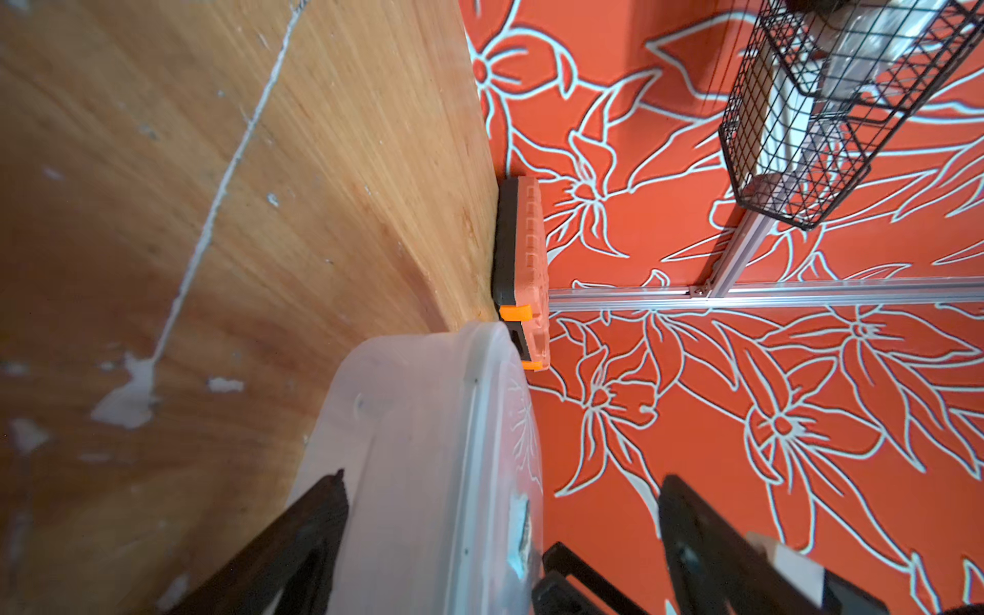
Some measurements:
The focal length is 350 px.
How far forward must the end effector still travel before its fingertips draw level with the orange tool case at (520, 238)?
35.5 cm
How far must the arm move sideways so the gripper is aligned with the orange tool case at (520, 238)?
Right 3.0 cm
